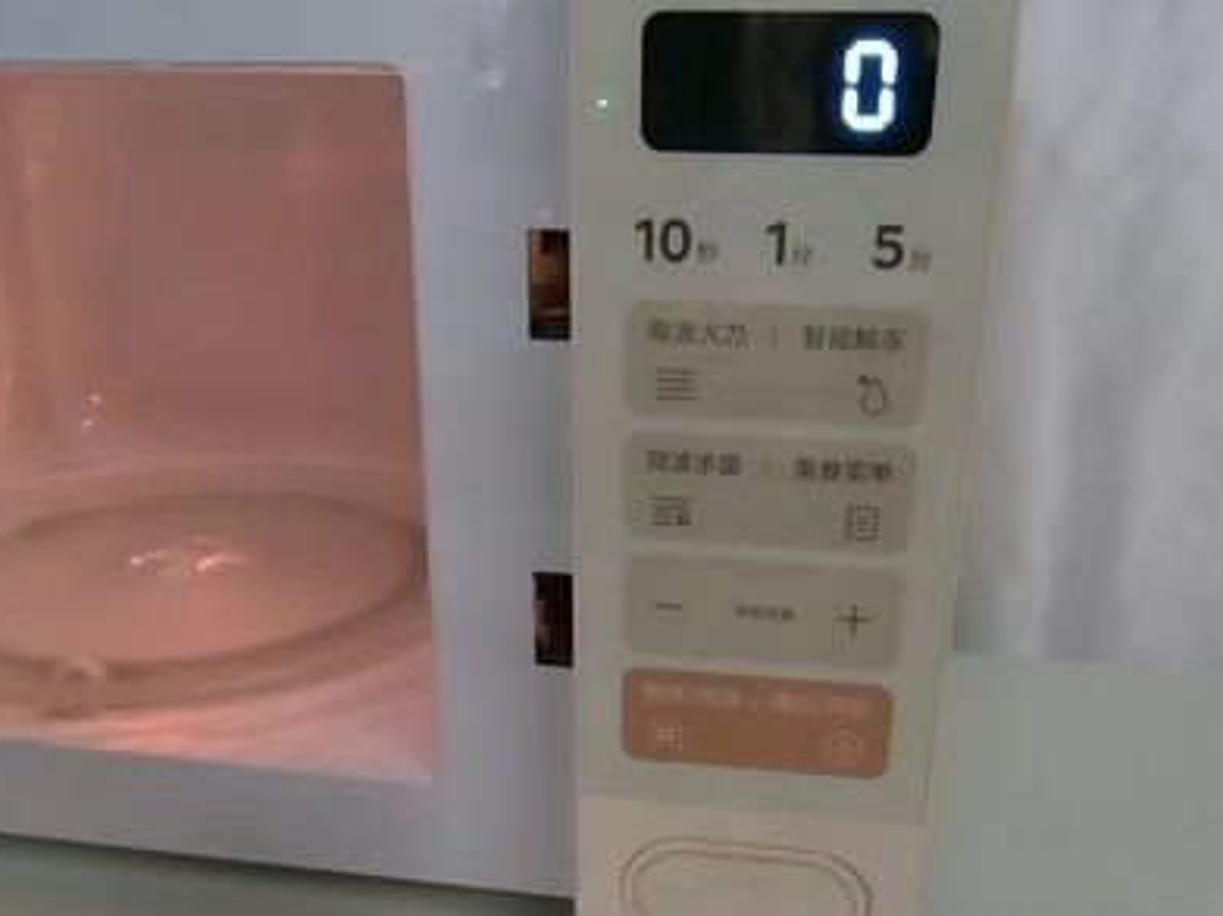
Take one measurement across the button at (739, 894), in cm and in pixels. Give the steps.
Physical size: about 5.8 cm
Edges: (623, 883), (869, 908)
Size in the image = sqrt((869 - 623)^2 + (908 - 883)^2) = 247 px
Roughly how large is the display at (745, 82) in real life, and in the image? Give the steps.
Physical size: about 5.2 cm
Edges: (642, 81), (933, 85)
Size in the image = sqrt((933 - 642)^2 + (85 - 81)^2) = 291 px
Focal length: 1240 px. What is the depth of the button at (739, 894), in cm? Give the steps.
Depth = focal length * physical size / size in the image = 1240 * 5.8 / 247 = 29.1 cm
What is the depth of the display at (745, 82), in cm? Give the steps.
Depth = focal length * physical size / size in the image = 1240 * 5.2 / 291 = 22.2 cm
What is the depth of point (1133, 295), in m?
0.52
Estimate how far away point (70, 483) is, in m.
0.54
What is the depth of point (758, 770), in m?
0.28
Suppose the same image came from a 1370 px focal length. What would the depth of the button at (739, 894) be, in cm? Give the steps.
Depth = focal length * physical size / size in the image = 1370 * 5.8 / 247 = 32.2 cm
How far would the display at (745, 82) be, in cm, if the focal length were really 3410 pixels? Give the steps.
Depth = focal length * physical size / size in the image = 3410 * 5.2 / 291 = 60.9 cm
